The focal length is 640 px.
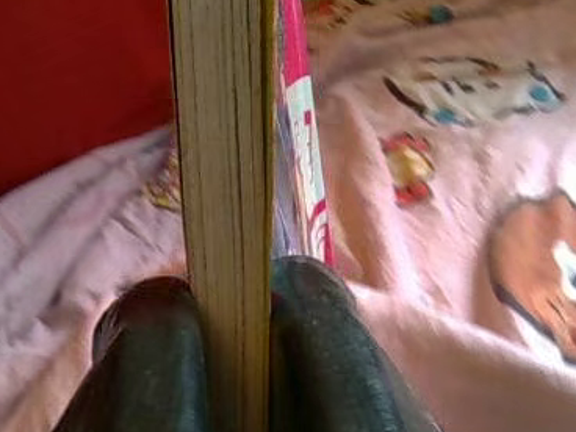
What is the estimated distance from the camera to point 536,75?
0.857m

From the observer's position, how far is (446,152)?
0.721 m

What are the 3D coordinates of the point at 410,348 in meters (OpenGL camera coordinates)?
(0.075, -0.083, -0.396)

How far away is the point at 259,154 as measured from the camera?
0.079 m

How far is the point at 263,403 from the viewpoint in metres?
0.082

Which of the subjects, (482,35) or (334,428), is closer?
(334,428)

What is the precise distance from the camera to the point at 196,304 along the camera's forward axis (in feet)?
0.263

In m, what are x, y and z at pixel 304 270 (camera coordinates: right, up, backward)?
(0.002, -0.008, -0.089)

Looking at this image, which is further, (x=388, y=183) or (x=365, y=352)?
(x=388, y=183)

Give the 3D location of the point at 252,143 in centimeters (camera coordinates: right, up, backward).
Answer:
(-0.5, 0.9, -7.9)

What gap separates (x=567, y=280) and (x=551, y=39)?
0.480 metres

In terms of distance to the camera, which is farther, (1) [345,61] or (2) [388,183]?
(1) [345,61]

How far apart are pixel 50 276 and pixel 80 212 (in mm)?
88

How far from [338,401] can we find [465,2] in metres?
1.039

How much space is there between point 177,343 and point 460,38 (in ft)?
3.069

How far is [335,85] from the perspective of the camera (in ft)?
2.725

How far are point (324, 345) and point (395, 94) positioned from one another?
770 mm

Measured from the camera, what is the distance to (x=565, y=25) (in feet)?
3.075

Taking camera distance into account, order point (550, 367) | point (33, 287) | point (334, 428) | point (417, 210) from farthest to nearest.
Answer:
1. point (417, 210)
2. point (33, 287)
3. point (550, 367)
4. point (334, 428)

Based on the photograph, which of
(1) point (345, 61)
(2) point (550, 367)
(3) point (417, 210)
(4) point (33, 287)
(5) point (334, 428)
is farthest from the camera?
(1) point (345, 61)

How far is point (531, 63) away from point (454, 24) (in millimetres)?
136

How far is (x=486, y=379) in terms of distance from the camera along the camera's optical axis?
1.264ft

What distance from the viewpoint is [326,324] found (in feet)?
0.252
